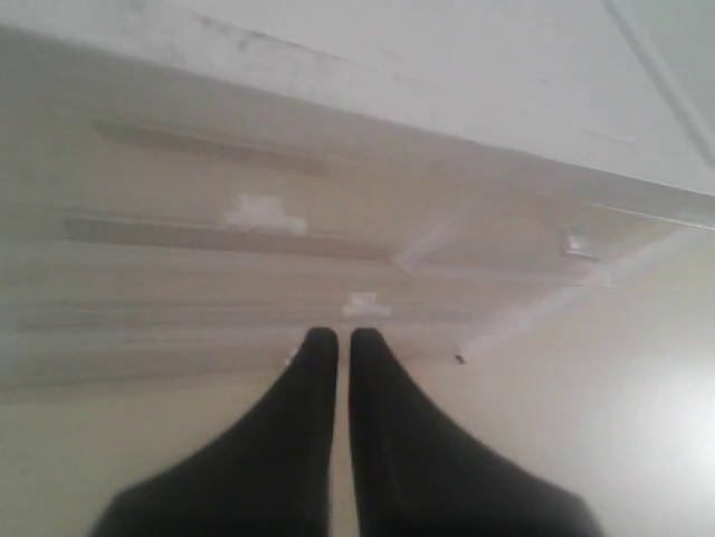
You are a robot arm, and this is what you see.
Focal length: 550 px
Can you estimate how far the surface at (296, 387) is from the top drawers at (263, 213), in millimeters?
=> Approximately 117mm.
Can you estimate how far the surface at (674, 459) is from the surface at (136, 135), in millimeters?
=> Approximately 586mm.
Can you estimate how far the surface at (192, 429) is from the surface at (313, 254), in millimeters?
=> Approximately 157mm.
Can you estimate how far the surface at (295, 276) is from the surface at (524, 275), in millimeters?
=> Approximately 146mm.
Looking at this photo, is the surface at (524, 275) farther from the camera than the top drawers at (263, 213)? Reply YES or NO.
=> YES.
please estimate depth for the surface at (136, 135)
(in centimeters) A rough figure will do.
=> Approximately 15cm.
